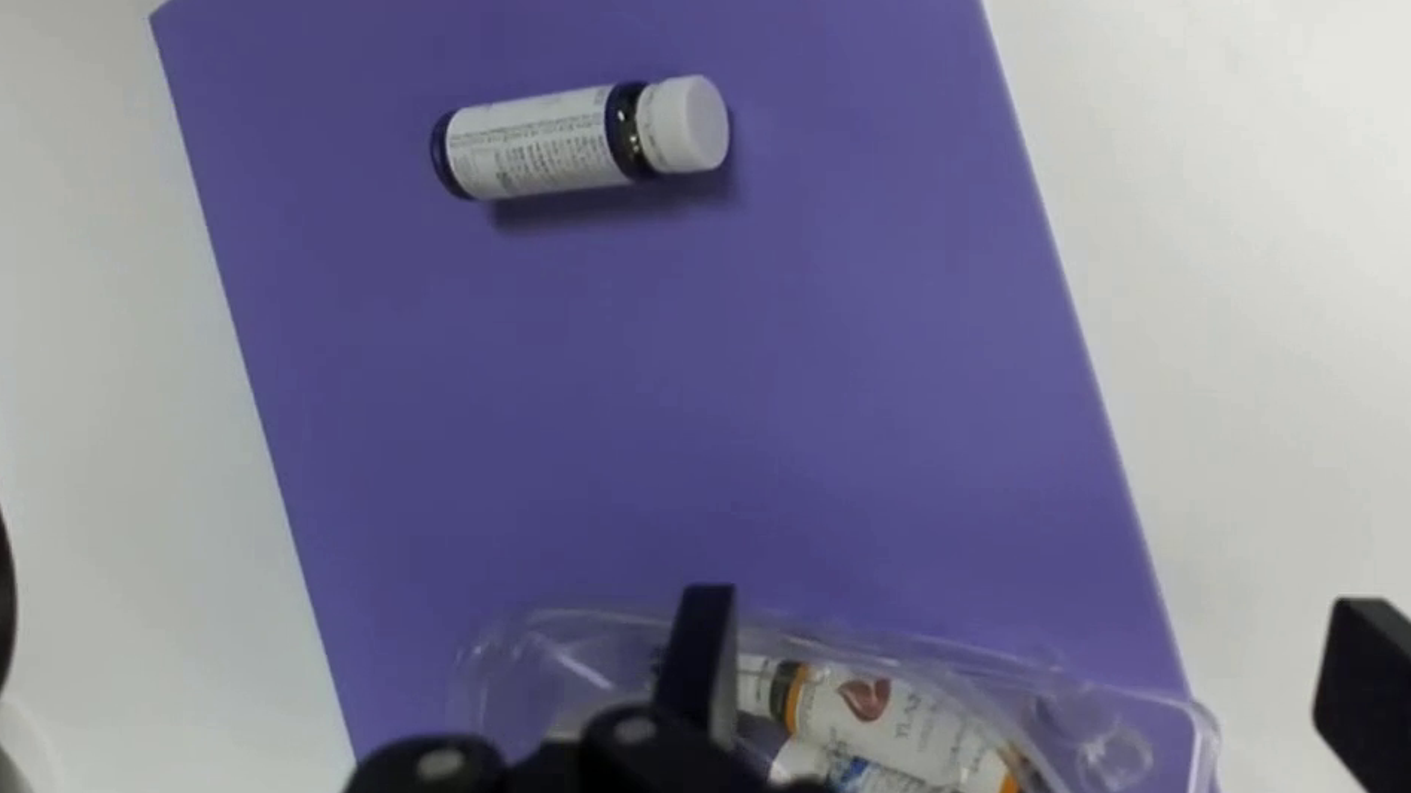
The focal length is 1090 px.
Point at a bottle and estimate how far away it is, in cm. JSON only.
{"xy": [597, 137], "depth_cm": 26.6}
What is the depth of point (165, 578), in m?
0.388
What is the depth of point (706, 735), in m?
0.118
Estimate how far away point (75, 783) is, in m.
0.424
